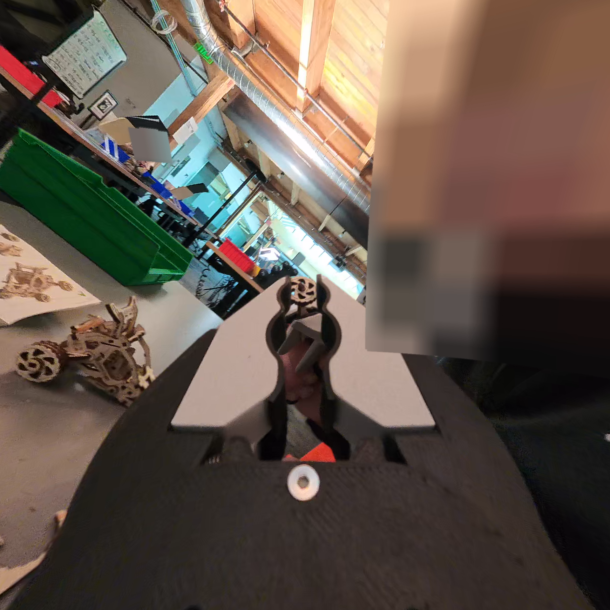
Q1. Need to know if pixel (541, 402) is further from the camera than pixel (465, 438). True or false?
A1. true

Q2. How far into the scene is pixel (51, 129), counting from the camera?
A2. approx. 178.0 cm

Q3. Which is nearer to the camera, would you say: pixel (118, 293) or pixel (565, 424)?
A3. pixel (565, 424)

